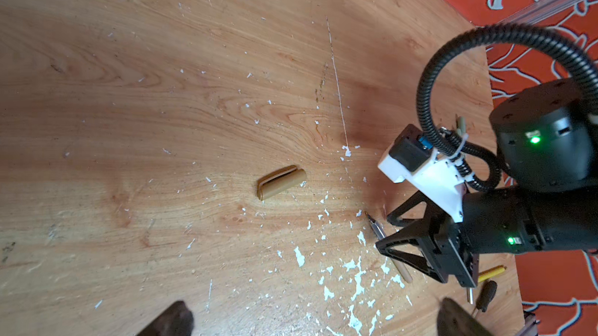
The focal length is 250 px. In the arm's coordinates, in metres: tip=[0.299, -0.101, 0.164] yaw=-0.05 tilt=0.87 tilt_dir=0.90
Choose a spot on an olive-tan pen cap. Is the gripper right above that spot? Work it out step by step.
Olive-tan pen cap: at (280, 187)
Where the gripper would land: (208, 265)
Gap right in the picture ≈ 0.065 m
Gap up in the picture ≈ 0.067 m
Picture right, in the arm's axes = (cos(yaw), sin(yaw)) = (cos(-0.05), sin(-0.05)) = (0.999, -0.050)
Picture up, in the arm's axes = (-sin(yaw), cos(yaw)) = (0.050, 0.999)
Move = gap right · picture right + gap up · picture up = 0.065 · (0.999, -0.050) + 0.067 · (0.050, 0.999) = (0.068, 0.064) m
Target = tip + move = (0.299, -0.101) + (0.068, 0.064) = (0.367, -0.037) m
Distance to move = √(0.068² + 0.064²) = 0.093 m
Lined up (within 0.02 m)? 0.093 ≥ 0.02, so no
